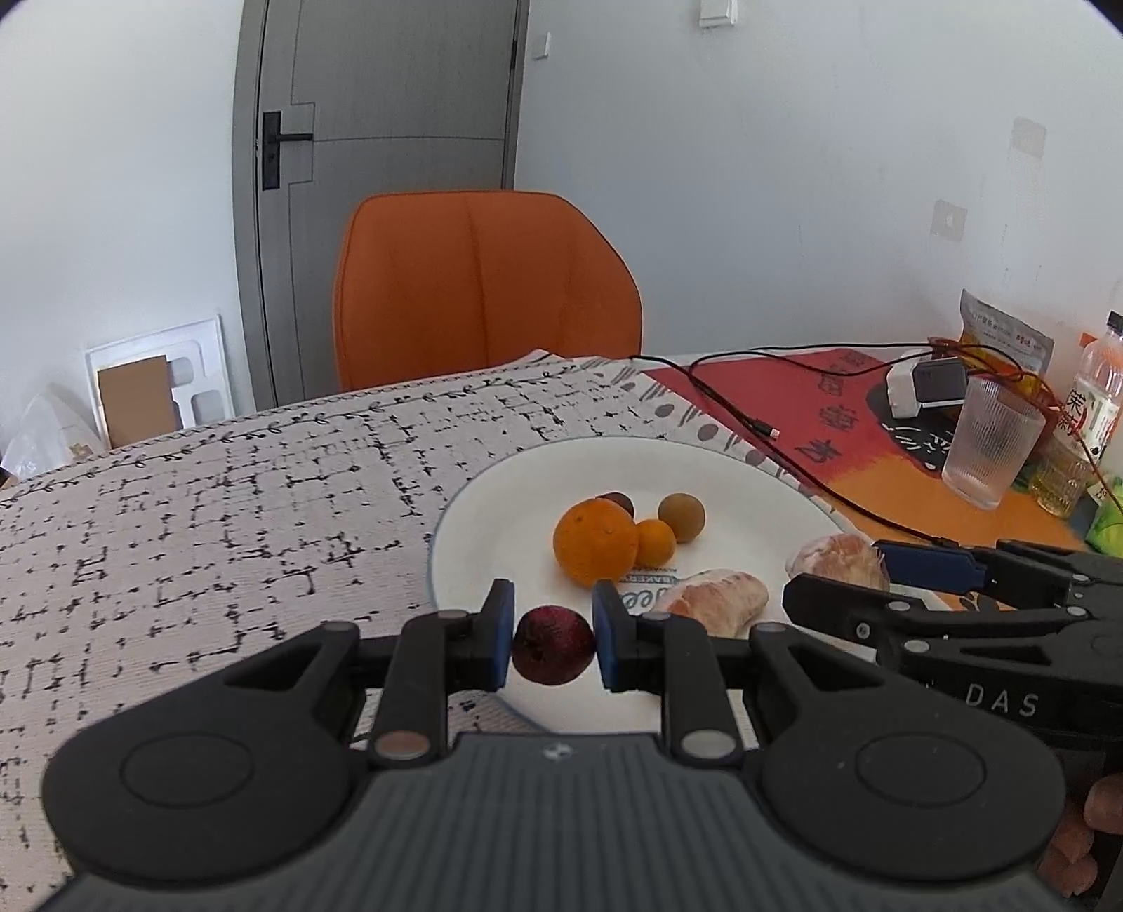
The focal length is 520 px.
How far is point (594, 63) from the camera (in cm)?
106.1
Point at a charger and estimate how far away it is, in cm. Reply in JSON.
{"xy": [927, 386], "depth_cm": 47.1}
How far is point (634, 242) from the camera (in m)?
1.159
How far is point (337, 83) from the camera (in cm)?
108.5
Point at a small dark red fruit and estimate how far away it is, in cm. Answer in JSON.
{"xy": [553, 644], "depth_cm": 12.4}
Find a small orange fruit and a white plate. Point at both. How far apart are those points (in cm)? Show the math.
Small orange fruit: pixel (655, 541), depth ≈ 25.3 cm
White plate: pixel (485, 506), depth ≈ 25.2 cm
Difference across the image ≈ 8.5 cm
Depth difference = 25.3 − 25.2 = 0.1 cm
Distance = √(difference across the image² + depth difference²) = √(8.5² + 0.1²) = 8.5 cm
